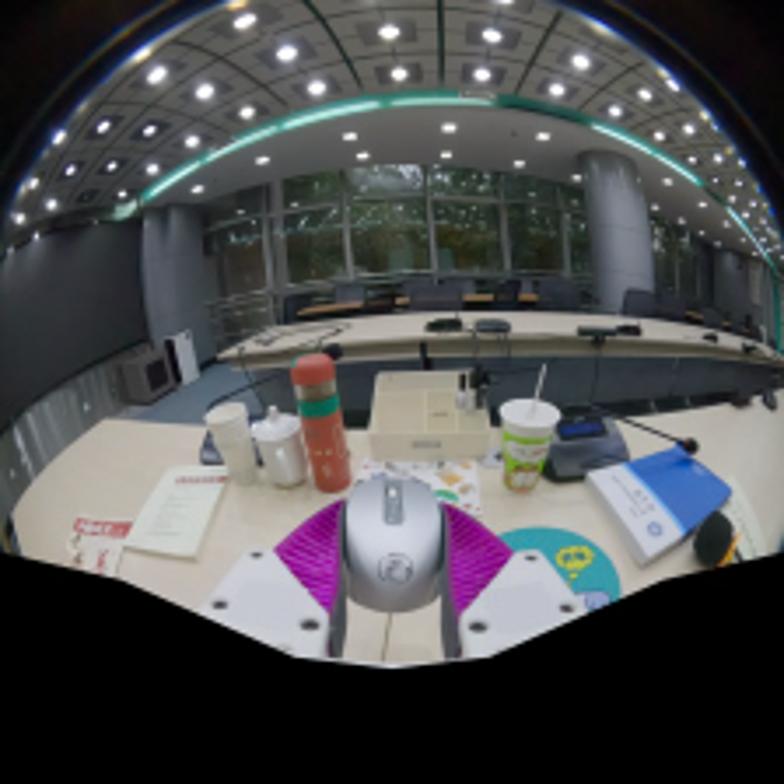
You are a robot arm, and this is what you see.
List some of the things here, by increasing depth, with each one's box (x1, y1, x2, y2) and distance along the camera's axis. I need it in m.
teal round mouse pad: [500, 528, 623, 612], 0.282 m
white paper cup: [500, 399, 560, 494], 0.383 m
white booklet: [126, 466, 228, 556], 0.398 m
red thermos bottle: [290, 354, 350, 494], 0.421 m
white lidded mug: [252, 406, 308, 486], 0.456 m
white paper cup: [203, 402, 248, 441], 0.461 m
white paper cup: [217, 438, 259, 486], 0.488 m
beige desk organizer: [368, 371, 490, 462], 0.581 m

